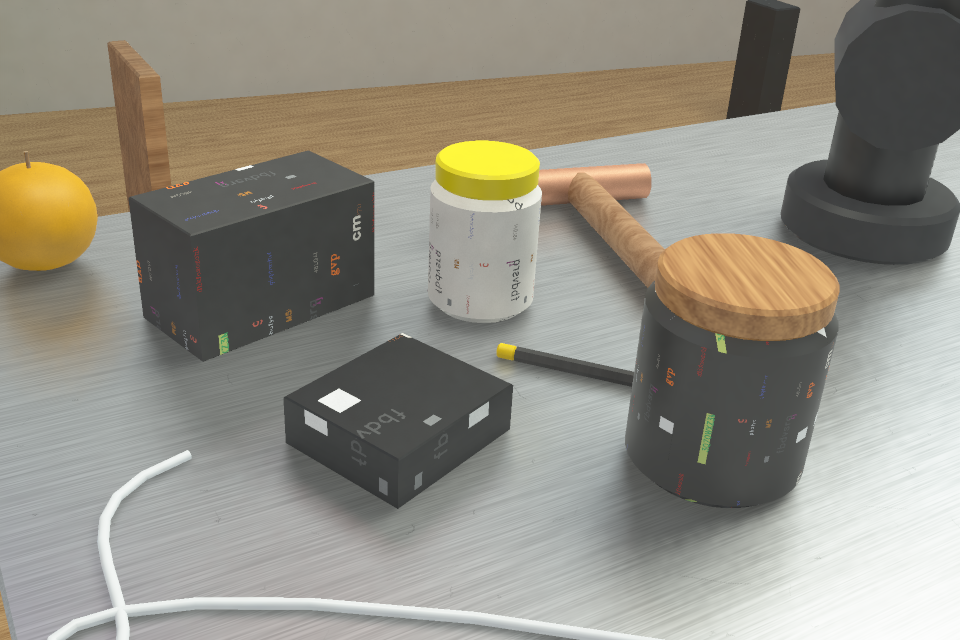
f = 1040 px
Give me the depth of pixel x=679, y=490. Report lengths in millimetres. Answer in JSON.
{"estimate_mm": 475}
Based on this photo, what's the distance between the box located at x=253, y=251 and the pencil located at x=565, y=364? Report lengths in millimetres. Answer in JSON.
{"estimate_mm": 180}
Depth-wise, pixel x=915, y=246 or the box located at x=253, y=251: which comes first? Answer in JSON.
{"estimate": "box located at x=253, y=251"}
which one closer to camera, pixel x=807, y=355 or the pencil located at x=565, y=364? Answer in JSON.
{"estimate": "pixel x=807, y=355"}
Estimate the distance between the camera and the jar located at x=483, y=230. Report lengths in millimetres. Answer in JSON.
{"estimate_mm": 582}
Checking: how far is pixel x=622, y=403 from my camera right now? Report lengths in millimetres. Answer in JSON.
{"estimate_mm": 551}
